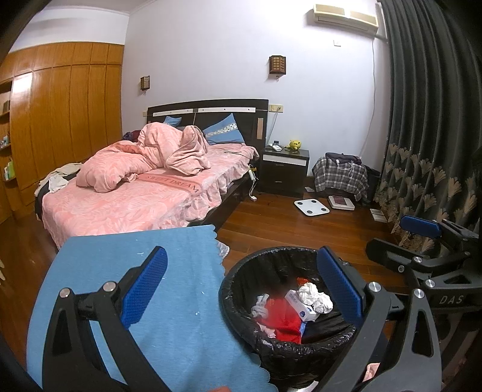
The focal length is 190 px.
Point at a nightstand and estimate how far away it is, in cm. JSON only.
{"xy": [283, 170], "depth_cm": 188.8}
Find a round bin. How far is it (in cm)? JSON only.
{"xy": [270, 271], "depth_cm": 48.8}
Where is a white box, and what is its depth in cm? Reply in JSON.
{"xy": [305, 312], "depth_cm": 39.0}
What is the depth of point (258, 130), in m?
2.112
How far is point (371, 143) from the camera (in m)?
1.745
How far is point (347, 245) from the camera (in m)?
1.251
